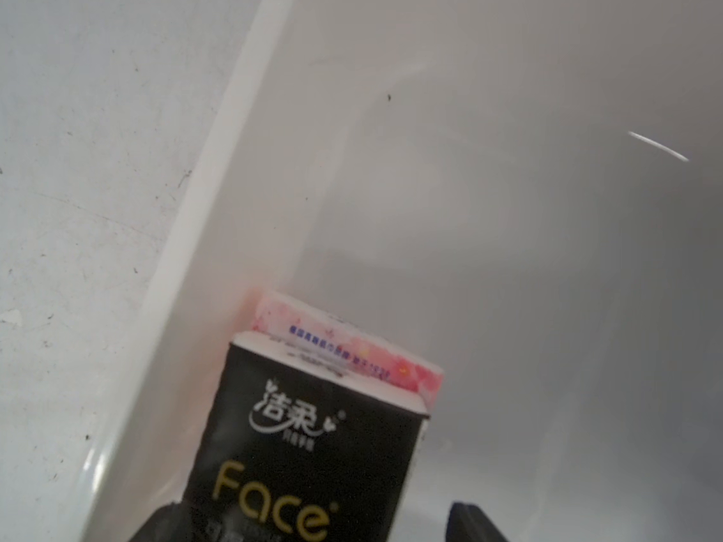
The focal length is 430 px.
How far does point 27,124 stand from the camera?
0.453 ft

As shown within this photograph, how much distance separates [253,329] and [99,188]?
0.263ft

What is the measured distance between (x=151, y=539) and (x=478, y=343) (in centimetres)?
10.7

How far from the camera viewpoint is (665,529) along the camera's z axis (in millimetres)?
147

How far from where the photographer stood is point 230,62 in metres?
0.14

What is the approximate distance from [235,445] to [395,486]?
0.114 ft

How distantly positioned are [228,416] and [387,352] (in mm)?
43

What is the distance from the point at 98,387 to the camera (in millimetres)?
137

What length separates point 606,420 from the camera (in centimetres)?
14.7

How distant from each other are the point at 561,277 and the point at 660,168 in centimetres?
4.5

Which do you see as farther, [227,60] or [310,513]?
[227,60]

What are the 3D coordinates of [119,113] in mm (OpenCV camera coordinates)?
(-83, -50, 140)

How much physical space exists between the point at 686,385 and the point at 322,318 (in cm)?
12.2

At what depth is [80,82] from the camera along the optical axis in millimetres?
139

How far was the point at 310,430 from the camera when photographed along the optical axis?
9.0 centimetres

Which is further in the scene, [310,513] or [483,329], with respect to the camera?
[483,329]

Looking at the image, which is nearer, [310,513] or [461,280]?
[310,513]

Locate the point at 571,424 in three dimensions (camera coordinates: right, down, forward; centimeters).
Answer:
(6.7, 4.7, 14.6)

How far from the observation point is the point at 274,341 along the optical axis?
0.332ft

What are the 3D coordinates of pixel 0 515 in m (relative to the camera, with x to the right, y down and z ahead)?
(-0.126, 0.080, 0.135)

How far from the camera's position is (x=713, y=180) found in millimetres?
149
